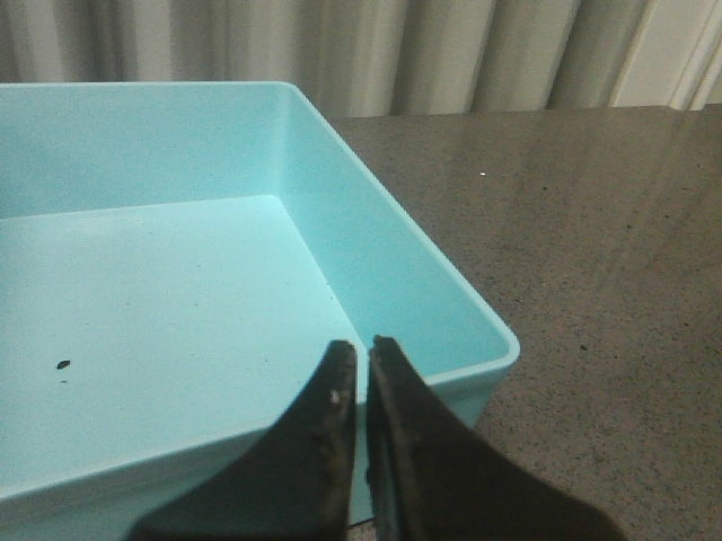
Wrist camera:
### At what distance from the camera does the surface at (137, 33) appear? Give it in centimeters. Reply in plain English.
Judging by eye, the surface at (137, 33) is 55.6 cm from the camera.

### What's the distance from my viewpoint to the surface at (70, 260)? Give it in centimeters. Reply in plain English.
The distance from the camera to the surface at (70, 260) is 37.1 cm.

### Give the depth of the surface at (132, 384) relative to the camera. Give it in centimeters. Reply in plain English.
The depth of the surface at (132, 384) is 29.6 cm.

